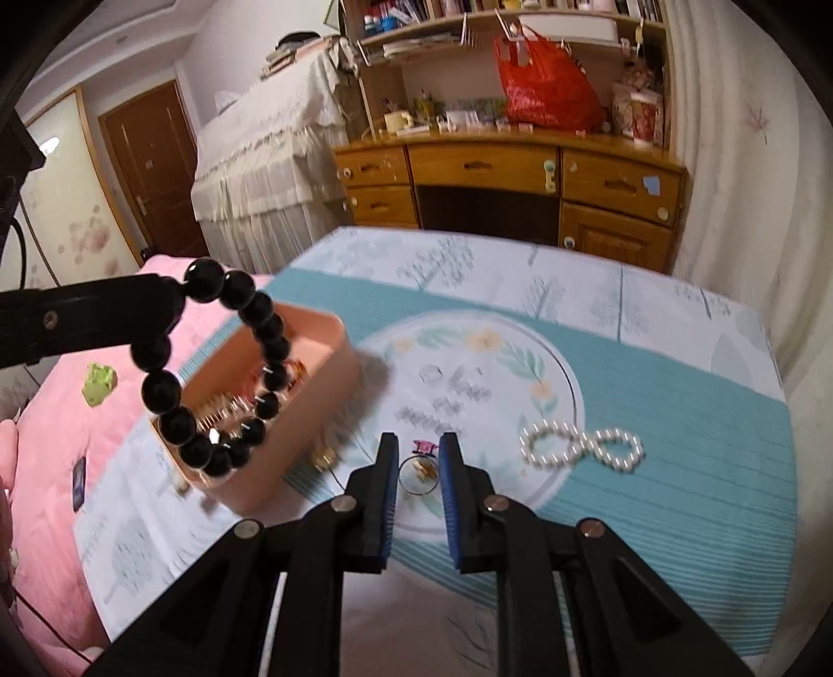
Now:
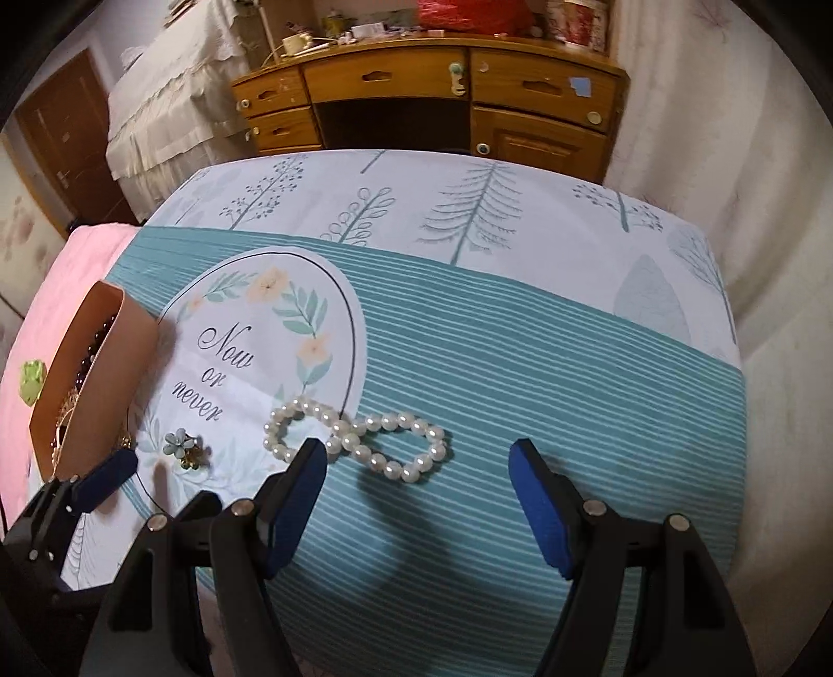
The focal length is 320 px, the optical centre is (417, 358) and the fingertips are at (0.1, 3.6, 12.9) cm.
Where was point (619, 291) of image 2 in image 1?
[712, 358]
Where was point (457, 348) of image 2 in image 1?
[635, 392]
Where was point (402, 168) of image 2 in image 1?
[558, 264]
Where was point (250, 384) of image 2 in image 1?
[491, 411]
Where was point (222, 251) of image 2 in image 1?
[416, 306]
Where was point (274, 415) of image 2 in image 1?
[527, 433]
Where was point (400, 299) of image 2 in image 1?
[592, 360]
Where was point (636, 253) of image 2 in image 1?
[718, 333]
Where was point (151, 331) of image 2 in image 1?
[354, 362]
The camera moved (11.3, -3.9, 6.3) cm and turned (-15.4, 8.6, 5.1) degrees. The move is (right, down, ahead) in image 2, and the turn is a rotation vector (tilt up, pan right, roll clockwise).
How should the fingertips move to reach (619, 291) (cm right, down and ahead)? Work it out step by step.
Match in image 1: (712, 358)
Lens distortion: too large to triangulate
Depth by eye ≈ 16.4 cm
Right of the camera ≈ 12.4 cm
Down from the camera ≈ -4.1 cm
From the fingertips = (right, down, depth) − fingertips = (12.4, -4.1, 16.4) − (0.1, 3.6, 12.9) = (12.3, -7.7, 3.5) cm
Would the fingertips close on that exact spot? no
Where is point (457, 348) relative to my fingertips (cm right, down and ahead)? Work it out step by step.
Match in image 1: (635, 392)
Lens distortion: too large to triangulate
Depth by eye ≈ 15.8 cm
Right of the camera = (x − centre x) × depth ÷ focal length = (457 − 417) × 15.8 ÷ 320 = 2.0 cm
Down from the camera = (y − centre y) × depth ÷ focal length = (348 − 358) × 15.8 ÷ 320 = -0.5 cm
From the fingertips = (right, down, depth) − fingertips = (2.0, -0.5, 15.8) − (0.1, 3.6, 12.9) = (1.9, -4.1, 2.9) cm
Would the fingertips close on that exact spot? no
